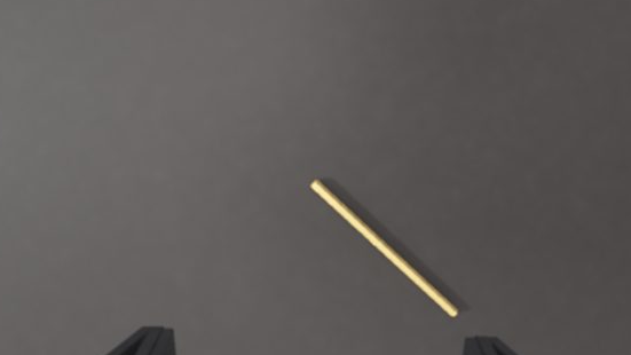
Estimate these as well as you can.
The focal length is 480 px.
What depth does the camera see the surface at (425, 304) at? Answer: That's 20.2 centimeters.
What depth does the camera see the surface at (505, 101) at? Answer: That's 17.3 centimeters.
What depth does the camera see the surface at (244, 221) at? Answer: That's 19.0 centimeters.
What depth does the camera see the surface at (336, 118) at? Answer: That's 17.6 centimeters.
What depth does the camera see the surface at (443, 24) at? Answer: That's 16.5 centimeters.
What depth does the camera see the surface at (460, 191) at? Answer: That's 18.5 centimeters.
